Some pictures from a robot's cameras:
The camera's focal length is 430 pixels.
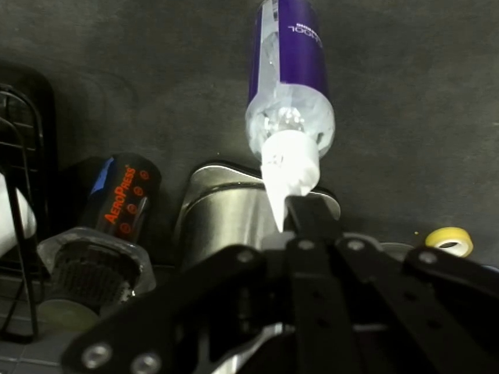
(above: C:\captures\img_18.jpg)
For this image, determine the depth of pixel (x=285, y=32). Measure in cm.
25.6
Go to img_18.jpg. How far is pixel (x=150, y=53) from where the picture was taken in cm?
35.5
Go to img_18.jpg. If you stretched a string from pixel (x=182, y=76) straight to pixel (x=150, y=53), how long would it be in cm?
3.2
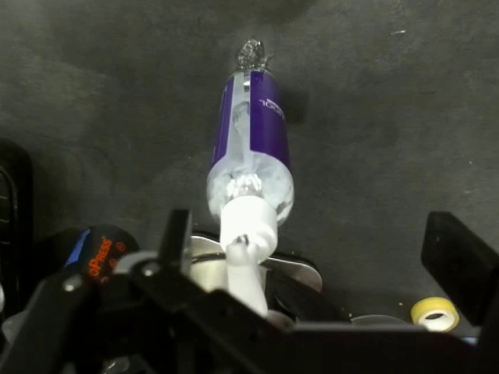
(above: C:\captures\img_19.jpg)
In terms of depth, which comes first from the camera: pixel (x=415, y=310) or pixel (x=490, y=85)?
pixel (x=490, y=85)
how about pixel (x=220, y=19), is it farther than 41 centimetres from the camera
no
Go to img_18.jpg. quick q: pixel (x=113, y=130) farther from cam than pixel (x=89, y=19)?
yes
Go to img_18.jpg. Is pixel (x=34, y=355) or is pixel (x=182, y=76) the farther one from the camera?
pixel (x=34, y=355)
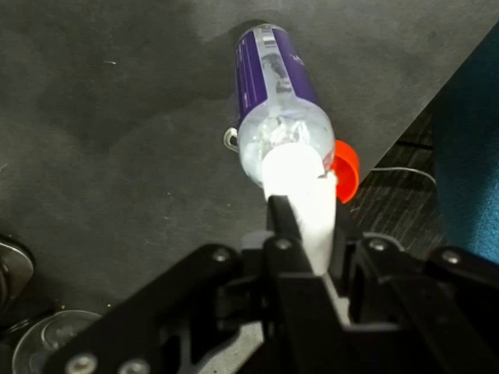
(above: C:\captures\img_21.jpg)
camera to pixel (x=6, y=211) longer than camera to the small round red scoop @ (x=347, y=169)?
yes
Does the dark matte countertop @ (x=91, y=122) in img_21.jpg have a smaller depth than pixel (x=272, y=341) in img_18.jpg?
no
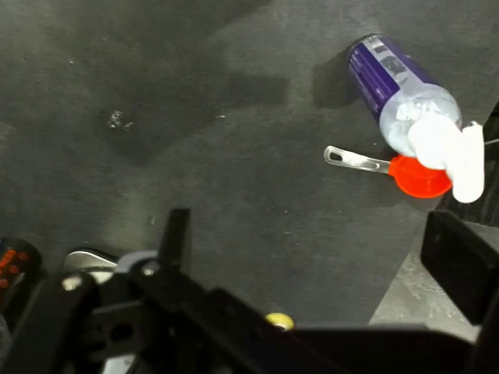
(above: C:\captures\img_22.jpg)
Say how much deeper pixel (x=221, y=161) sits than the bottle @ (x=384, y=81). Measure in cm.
17.5
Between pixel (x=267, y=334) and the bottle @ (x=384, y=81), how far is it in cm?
24.0
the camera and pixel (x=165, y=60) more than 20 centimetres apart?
yes
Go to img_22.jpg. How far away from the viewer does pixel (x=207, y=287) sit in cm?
56.2
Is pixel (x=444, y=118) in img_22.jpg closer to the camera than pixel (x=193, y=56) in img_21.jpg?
yes
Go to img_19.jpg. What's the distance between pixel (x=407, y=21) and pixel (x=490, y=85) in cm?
8.6
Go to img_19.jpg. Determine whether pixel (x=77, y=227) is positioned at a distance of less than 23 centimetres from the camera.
no
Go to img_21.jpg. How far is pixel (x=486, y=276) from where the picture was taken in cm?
11.4
